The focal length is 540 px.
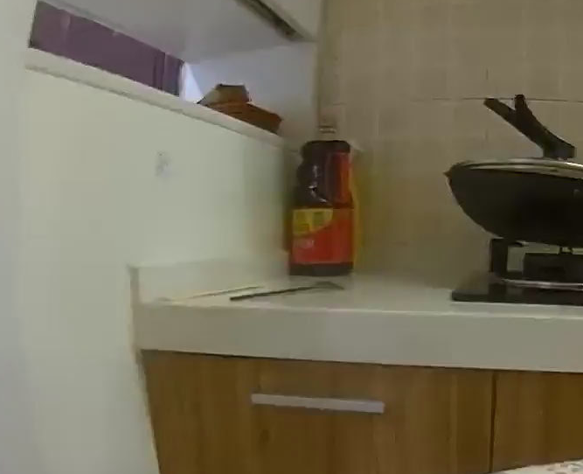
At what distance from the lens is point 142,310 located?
0.594 meters

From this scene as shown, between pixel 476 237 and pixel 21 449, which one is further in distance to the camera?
pixel 476 237

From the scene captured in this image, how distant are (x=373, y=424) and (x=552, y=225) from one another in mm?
353

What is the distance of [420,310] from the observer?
0.476 metres

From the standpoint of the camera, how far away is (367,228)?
43.31 inches

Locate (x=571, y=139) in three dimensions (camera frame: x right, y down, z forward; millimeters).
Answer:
(529, -210, 942)

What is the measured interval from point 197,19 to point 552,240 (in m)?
0.771

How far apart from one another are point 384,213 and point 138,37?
2.115 ft

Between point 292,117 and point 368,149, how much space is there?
176mm

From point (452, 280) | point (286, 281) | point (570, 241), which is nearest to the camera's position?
point (570, 241)

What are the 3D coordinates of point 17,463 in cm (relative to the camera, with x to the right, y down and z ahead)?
(-25.9, 18.1, 41.1)

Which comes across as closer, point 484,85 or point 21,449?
point 21,449

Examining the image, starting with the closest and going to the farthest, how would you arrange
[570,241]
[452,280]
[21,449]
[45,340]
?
1. [21,449]
2. [45,340]
3. [570,241]
4. [452,280]

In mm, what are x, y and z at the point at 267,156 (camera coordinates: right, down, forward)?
(-45, -139, 939)

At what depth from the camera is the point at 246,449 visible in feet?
1.833

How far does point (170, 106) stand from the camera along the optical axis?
2.190ft

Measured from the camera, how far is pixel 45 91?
472 mm

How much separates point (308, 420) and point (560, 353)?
26.0 cm

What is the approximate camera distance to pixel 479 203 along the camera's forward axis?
0.696 metres

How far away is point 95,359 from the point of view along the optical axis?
53.4 centimetres

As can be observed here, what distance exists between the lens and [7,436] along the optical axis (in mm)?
405

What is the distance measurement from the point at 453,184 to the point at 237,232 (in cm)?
33.4

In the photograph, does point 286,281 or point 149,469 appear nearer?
point 149,469
